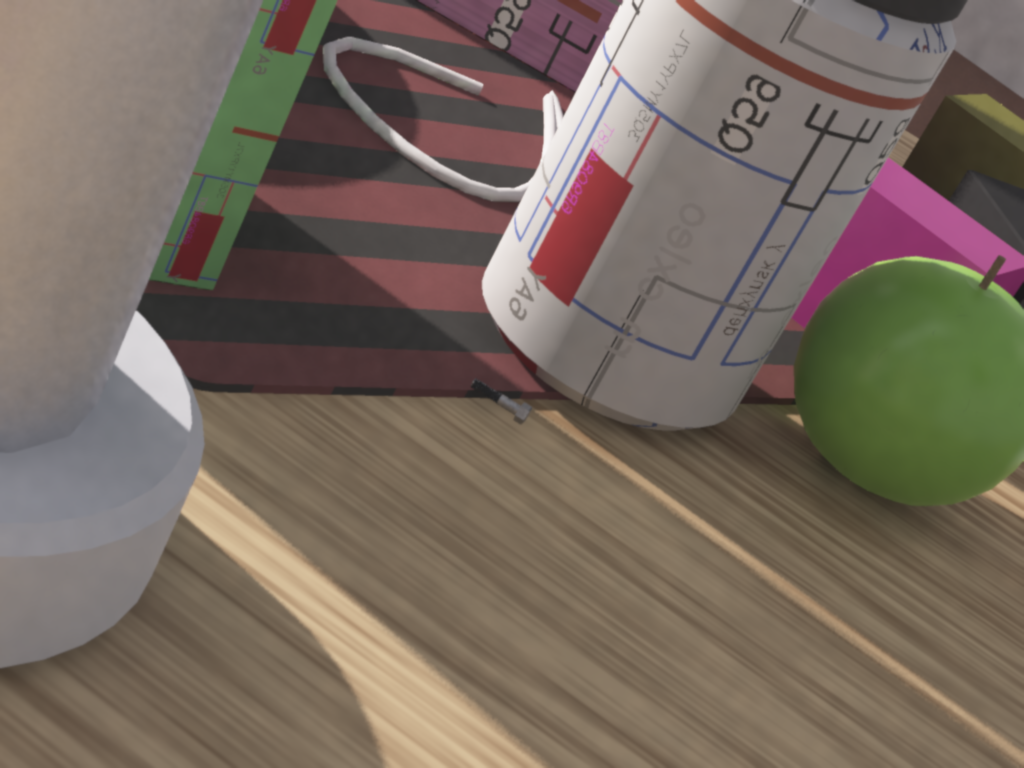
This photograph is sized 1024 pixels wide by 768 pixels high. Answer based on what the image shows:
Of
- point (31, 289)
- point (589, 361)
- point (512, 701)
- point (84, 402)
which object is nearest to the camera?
point (31, 289)

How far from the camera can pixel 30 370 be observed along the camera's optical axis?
0.34 metres

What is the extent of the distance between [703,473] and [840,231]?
7.4 cm

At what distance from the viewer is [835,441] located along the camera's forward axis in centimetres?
54.3

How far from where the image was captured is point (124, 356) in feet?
1.28

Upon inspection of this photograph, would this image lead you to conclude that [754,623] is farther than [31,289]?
Yes

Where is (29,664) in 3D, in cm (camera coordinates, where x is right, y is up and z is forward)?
(-8.8, -5.1, 36.1)

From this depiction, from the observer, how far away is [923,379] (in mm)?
524

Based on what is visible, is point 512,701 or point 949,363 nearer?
point 512,701

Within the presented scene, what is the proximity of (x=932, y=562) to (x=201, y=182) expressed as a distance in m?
0.23

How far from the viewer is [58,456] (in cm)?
35.6

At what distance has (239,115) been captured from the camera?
18.20 inches

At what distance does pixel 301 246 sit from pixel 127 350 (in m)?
0.14

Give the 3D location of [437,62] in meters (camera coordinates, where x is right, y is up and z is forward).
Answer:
(-0.026, 0.111, 0.683)

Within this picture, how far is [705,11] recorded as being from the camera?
0.47 meters

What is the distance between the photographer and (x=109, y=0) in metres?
0.30

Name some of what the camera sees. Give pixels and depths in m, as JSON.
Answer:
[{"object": "bolt", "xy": [503, 401], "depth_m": 0.504}]

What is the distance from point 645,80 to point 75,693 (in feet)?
0.71
